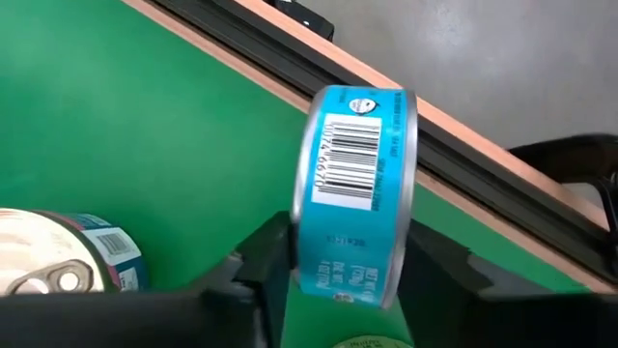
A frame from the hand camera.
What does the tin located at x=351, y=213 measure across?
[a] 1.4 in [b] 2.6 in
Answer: a
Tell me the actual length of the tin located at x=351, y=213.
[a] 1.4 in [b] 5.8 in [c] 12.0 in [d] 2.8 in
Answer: d
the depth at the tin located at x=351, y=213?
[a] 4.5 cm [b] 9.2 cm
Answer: b
